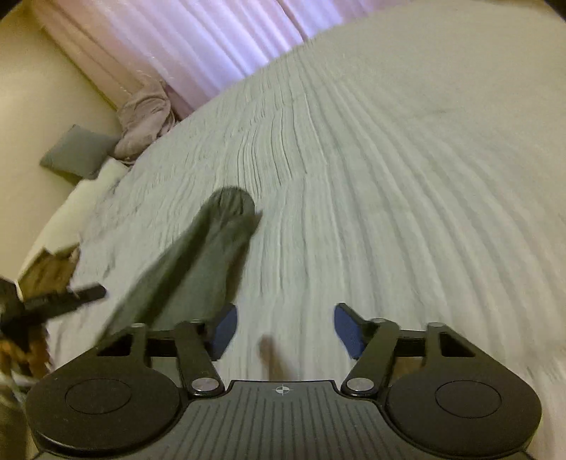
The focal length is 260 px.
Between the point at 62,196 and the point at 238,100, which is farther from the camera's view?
the point at 62,196

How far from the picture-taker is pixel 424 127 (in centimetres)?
25.0

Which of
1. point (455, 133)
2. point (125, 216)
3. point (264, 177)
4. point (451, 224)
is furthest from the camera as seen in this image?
point (125, 216)

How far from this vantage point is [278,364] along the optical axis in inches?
6.95

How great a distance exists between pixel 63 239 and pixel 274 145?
45.66 inches

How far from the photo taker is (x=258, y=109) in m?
0.60

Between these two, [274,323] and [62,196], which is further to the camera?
[62,196]

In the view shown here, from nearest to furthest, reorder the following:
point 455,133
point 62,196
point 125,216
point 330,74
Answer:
point 455,133 → point 330,74 → point 125,216 → point 62,196

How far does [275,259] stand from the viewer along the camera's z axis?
0.25 m

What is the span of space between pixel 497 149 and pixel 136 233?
2.313 feet

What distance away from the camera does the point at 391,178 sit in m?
0.23

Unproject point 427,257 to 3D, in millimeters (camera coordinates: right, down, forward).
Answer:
(102, 9, 166)

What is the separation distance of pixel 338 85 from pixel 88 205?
4.295 feet

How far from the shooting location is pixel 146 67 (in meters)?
1.37

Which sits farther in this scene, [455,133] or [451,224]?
[455,133]

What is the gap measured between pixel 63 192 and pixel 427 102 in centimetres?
171.8

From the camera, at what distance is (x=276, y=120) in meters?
0.48

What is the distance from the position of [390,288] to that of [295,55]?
1006mm

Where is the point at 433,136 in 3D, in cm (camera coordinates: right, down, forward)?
(16.3, -11.5, 23.3)

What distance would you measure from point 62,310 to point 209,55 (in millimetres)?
1727

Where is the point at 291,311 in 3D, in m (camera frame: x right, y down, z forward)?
(0.007, 0.052, 0.201)

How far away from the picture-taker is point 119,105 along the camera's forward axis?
1558 mm

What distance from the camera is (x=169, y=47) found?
128.7 centimetres
